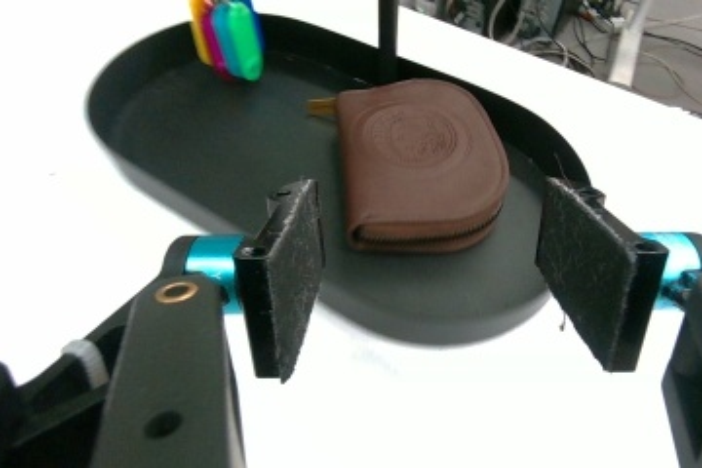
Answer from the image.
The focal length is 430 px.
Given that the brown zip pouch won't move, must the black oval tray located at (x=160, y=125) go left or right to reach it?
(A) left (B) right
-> (B) right
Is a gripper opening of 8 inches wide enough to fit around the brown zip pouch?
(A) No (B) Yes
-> (B) Yes
